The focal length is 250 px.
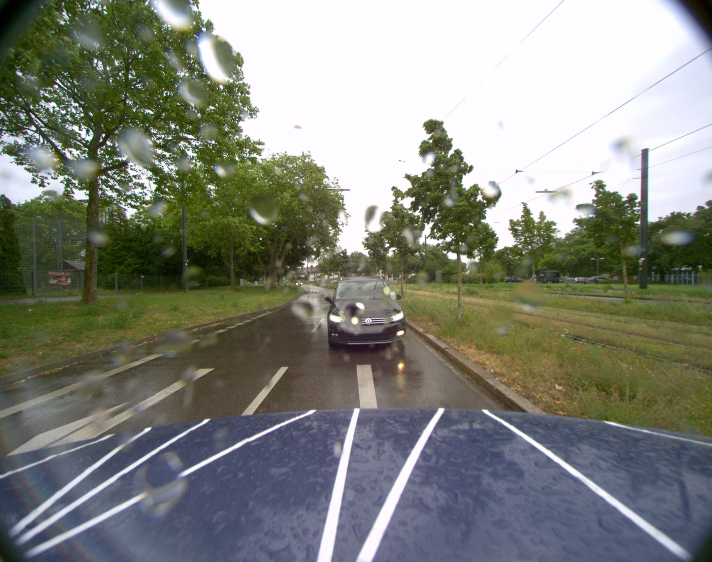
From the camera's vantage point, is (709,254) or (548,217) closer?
(548,217)

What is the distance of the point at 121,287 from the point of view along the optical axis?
20.2m

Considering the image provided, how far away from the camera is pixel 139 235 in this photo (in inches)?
841

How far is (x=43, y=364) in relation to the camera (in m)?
5.02

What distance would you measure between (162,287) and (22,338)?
20.7 m

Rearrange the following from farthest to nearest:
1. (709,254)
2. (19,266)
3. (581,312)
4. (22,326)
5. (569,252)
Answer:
(569,252) → (709,254) → (19,266) → (581,312) → (22,326)

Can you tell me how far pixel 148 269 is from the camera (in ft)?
72.6

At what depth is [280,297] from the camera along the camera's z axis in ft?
72.2

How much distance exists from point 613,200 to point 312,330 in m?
15.2

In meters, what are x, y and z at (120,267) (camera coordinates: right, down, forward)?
(-19.13, -1.28, 20.15)

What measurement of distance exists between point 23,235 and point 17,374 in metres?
21.1

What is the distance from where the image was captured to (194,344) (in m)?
7.01

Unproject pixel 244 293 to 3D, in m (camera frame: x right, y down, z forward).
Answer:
(-9.81, 0.84, 21.74)

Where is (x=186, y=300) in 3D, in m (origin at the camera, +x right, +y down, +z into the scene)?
(-9.89, 0.98, 14.47)

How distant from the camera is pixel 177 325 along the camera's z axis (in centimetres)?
848

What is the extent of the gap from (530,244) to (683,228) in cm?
2550

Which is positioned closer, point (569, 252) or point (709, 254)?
point (709, 254)

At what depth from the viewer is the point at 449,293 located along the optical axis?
80.6 feet

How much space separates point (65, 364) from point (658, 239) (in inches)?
1973

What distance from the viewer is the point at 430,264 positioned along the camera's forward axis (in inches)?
2151

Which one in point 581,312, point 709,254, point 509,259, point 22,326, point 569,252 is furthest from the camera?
point 569,252

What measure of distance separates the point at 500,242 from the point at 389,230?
14.0m

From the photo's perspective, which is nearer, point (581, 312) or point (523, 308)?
point (581, 312)
